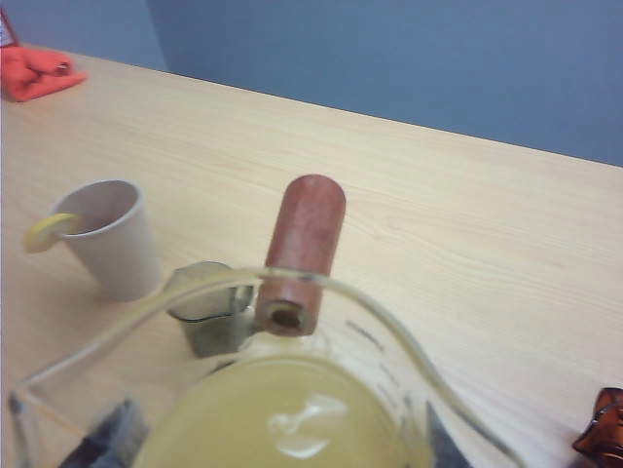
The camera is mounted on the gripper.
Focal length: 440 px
<question>between the spot at pixel (449, 307) and the spot at pixel (400, 101) which is further from camera</question>
<answer>The spot at pixel (400, 101)</answer>
<question>Range to the spot at pixel (438, 326)?</question>
<answer>Around 1.2 feet</answer>
<question>What depth would a depth sensor at the camera report for the spot at pixel (104, 98)?</question>
<answer>Around 2.5 feet</answer>
